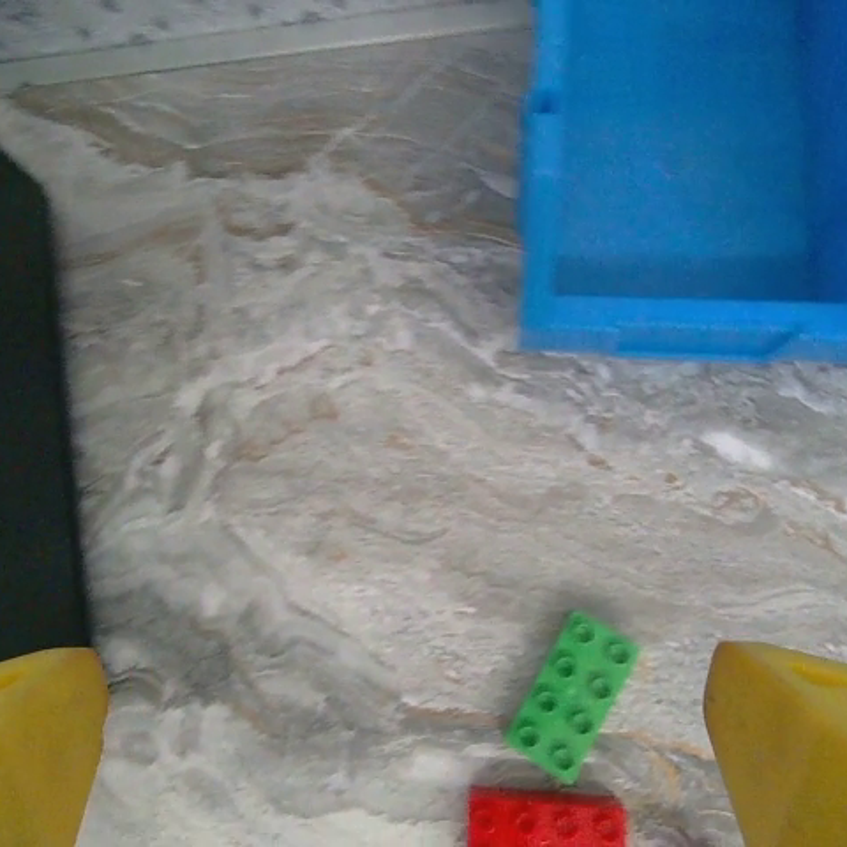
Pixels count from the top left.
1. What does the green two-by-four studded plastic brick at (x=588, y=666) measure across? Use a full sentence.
The green two-by-four studded plastic brick at (x=588, y=666) has a width of 0.031 m.
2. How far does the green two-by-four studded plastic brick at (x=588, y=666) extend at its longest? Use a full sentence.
In real life, the green two-by-four studded plastic brick at (x=588, y=666) is about 0.064 m long.
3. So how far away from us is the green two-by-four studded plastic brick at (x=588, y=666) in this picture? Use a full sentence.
Along the camera's viewing axis, the green two-by-four studded plastic brick at (x=588, y=666) is 0.291 m out.
